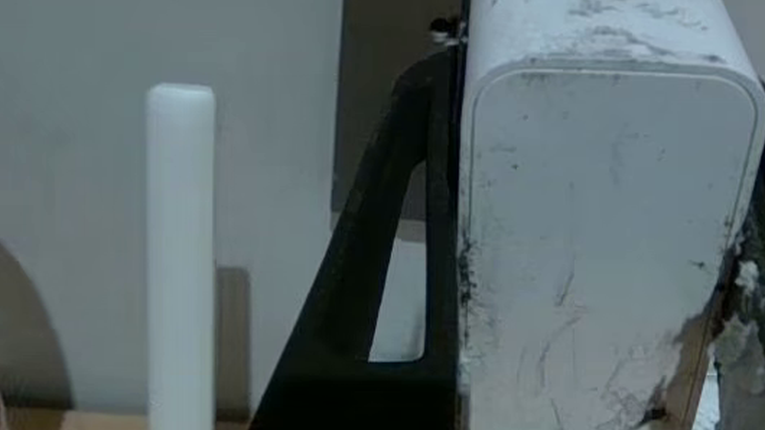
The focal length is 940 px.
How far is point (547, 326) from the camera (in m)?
0.102
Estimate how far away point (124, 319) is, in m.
0.316
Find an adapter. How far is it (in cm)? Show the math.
Pixel: (602, 211)
Edge pixels: (459, 202), (747, 214)
Apparent span = √((747 - 459)² + (214 - 202)²) = 288 px
Physical span ≈ 2.9 cm
Depth = focal length × physical span / apparent span = 940 × 2.9 / 288 = 9.5 cm
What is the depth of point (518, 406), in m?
0.109
